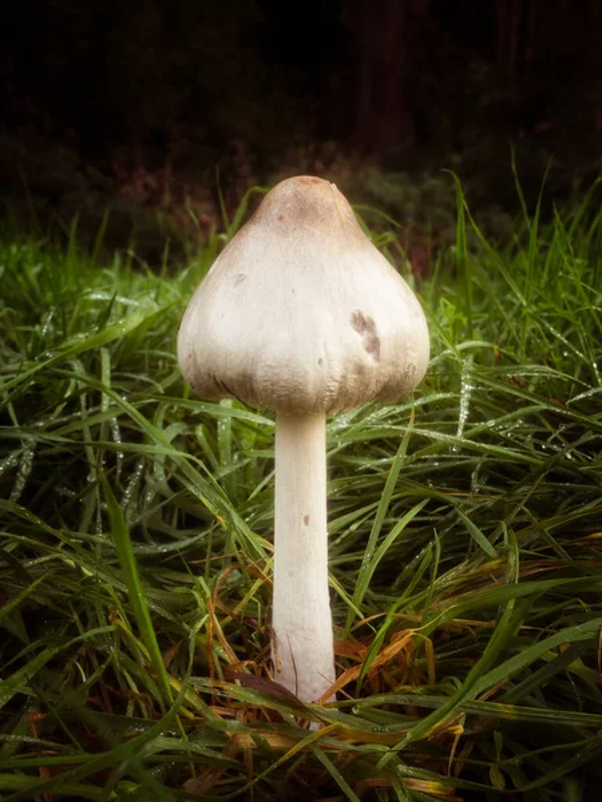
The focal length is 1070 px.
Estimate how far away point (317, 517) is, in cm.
29.9
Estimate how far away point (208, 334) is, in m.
0.272
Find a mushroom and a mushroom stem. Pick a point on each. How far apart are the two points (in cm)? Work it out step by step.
Mushroom: at (303, 369), depth ≈ 26.4 cm
Mushroom stem: at (301, 559), depth ≈ 29.8 cm
Difference in the image plane ≈ 5.2 cm
Depth difference = 29.8 − 26.4 = 3.4 cm
Distance = √(difference in the image plane² + depth difference²) = √(5.2² + 3.4²) = 6.2 cm
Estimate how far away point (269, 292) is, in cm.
26.9
